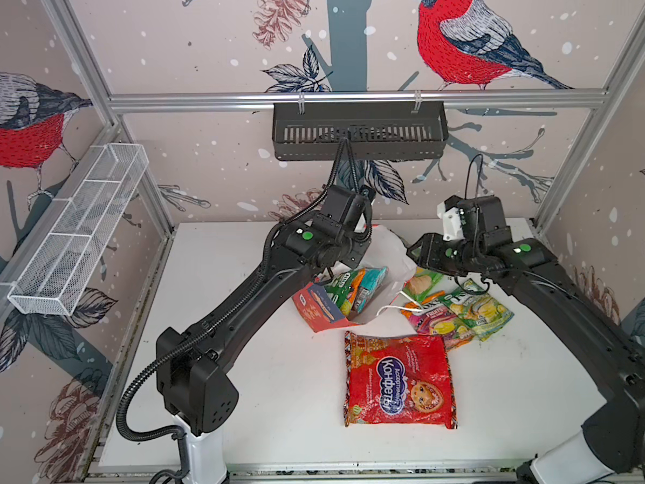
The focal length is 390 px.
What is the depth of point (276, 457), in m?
0.833
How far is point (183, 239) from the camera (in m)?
1.230
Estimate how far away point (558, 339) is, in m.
0.522
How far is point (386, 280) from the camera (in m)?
0.948
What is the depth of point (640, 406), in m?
0.413
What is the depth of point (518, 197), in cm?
120.2
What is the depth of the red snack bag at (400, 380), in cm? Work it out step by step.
Endpoints: (346, 378), (453, 382)
Real span: about 23.4 cm
Span in pixels = sqrt((453 - 346)^2 + (382 - 378)^2) = 107 px
Distance = focal length * real span / span in pixels = 390 * 23.4 / 107 = 85.3 cm
